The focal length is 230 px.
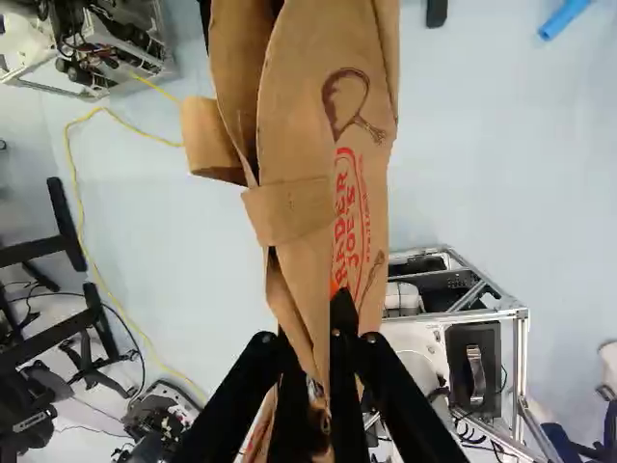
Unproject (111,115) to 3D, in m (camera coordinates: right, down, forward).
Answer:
(-1.125, -0.691, 1.204)

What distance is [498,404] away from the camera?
60.4 centimetres

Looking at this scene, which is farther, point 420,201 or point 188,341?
point 188,341

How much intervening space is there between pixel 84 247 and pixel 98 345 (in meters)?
0.756

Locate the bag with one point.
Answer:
[323, 126]

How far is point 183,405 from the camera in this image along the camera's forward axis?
1.554 m

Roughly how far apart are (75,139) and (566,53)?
93.73 inches

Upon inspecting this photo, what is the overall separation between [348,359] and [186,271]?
151.0 centimetres

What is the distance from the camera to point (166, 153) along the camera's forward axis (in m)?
1.207

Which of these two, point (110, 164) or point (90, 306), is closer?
point (110, 164)

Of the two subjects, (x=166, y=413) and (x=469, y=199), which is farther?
(x=166, y=413)

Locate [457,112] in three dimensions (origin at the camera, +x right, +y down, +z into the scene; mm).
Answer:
(554, -522, 907)

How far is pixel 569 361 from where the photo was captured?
1.088 metres

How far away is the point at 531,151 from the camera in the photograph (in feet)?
2.928

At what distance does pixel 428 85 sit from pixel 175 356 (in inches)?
83.64

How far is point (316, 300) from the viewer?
13.2cm

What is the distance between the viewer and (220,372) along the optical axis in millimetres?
1552

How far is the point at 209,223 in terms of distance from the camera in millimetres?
1268
